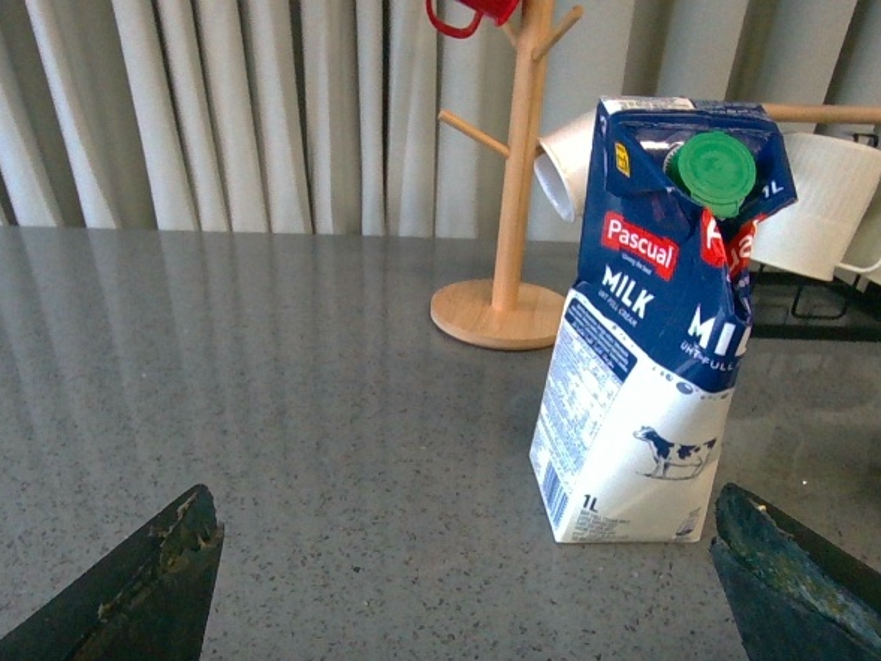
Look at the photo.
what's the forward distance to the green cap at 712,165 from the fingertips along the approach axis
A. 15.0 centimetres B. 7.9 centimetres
A.

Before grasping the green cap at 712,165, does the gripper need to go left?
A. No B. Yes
A.

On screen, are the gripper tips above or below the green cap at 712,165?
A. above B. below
B.

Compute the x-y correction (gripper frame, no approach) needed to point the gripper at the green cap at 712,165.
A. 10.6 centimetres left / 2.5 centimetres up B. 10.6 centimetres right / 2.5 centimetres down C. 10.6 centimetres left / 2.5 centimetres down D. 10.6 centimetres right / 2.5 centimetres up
D.

